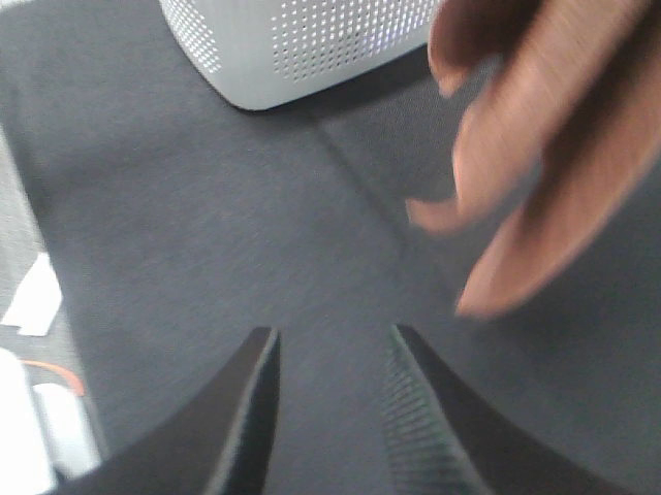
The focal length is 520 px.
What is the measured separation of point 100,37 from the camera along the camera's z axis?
0.595 metres

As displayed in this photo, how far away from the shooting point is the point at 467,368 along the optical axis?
1.386ft

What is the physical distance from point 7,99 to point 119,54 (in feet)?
0.405

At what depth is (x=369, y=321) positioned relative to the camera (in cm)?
43.9

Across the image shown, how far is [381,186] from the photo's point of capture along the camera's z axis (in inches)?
20.05

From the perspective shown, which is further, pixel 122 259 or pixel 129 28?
pixel 129 28

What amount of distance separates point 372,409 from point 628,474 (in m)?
0.194

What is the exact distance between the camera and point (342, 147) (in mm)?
530

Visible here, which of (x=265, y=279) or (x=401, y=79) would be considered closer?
(x=265, y=279)

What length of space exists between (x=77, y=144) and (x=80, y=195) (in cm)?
6.2

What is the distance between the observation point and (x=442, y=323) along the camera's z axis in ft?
1.445

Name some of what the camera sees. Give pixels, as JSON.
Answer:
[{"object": "blurred towel", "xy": [546, 155]}]

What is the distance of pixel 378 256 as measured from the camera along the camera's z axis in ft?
1.543

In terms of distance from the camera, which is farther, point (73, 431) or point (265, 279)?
point (265, 279)

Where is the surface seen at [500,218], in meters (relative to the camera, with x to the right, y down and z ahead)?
(0.162, -0.011, 0.495)

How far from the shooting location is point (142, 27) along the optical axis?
0.605 m

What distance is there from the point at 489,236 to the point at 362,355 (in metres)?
0.168

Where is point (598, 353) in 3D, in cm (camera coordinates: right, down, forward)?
(22.2, 10.3, 43.4)
